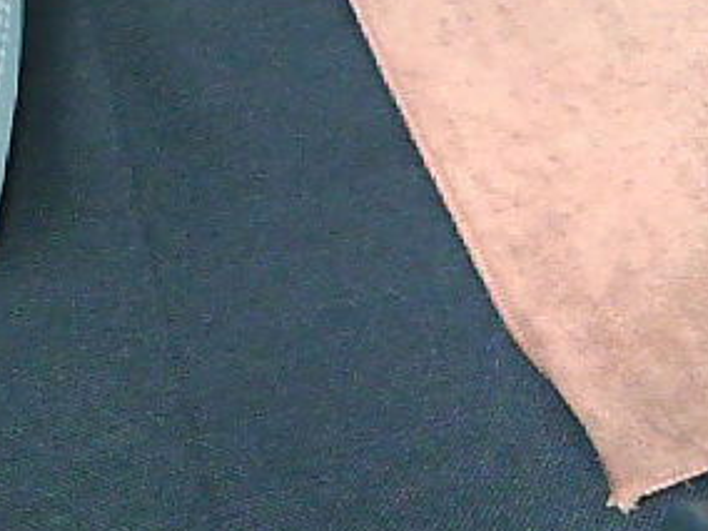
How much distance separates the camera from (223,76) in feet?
1.777

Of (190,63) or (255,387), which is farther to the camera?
(190,63)

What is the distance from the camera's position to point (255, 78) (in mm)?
539

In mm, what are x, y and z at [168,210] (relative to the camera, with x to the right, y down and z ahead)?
(-75, -22, 491)

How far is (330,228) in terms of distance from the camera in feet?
1.576

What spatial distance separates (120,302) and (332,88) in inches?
5.46

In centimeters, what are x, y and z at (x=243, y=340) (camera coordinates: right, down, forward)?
(-4.1, 2.7, 44.7)

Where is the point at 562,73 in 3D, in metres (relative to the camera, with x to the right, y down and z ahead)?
(0.088, -0.081, 0.528)

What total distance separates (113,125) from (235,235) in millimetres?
87

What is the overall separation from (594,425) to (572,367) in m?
0.024

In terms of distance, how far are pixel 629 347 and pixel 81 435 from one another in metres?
0.194

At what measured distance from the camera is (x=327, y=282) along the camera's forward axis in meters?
0.463

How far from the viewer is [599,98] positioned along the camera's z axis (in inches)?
20.35

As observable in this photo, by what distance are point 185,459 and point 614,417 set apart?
5.71 inches

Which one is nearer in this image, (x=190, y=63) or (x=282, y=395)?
(x=282, y=395)

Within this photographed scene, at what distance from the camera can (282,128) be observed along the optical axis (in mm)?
517

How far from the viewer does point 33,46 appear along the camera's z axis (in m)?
0.562

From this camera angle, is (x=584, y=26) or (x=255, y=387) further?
(x=584, y=26)

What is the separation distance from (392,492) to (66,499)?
109mm

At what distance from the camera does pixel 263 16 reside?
0.566m

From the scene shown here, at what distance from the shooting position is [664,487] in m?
0.400
